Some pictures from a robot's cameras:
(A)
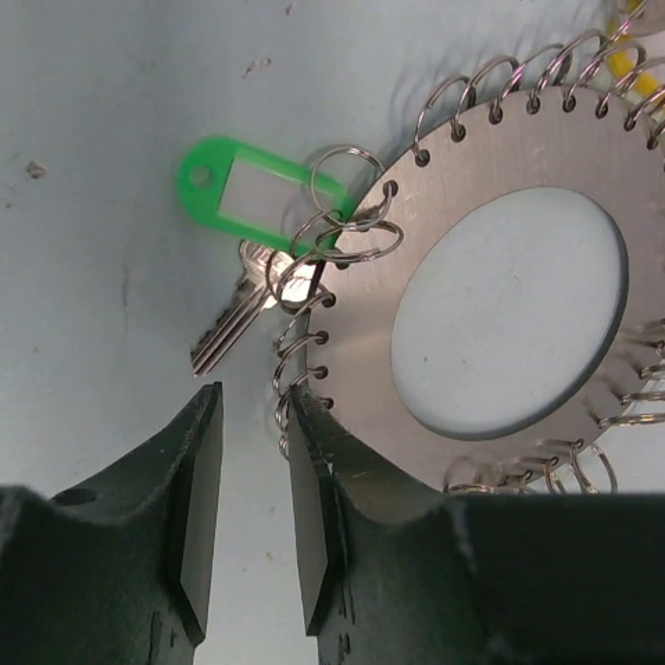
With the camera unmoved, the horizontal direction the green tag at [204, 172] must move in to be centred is right.
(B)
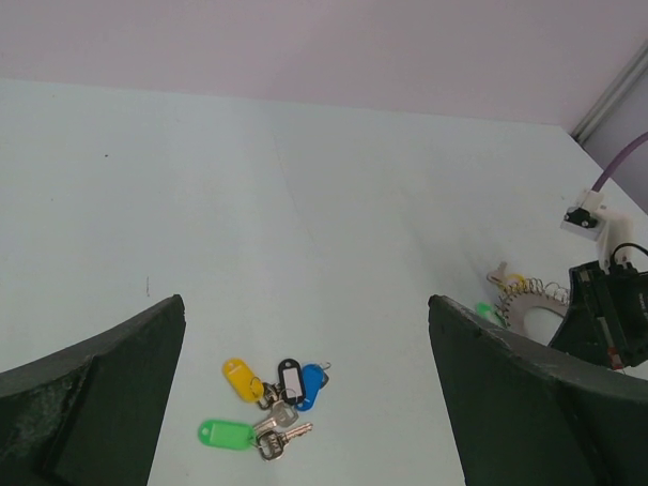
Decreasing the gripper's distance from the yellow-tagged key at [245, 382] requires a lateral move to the left.
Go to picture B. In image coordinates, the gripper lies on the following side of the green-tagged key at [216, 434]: right.
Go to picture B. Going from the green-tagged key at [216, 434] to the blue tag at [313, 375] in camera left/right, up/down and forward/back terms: 8 cm to the right, 3 cm up and 6 cm forward.
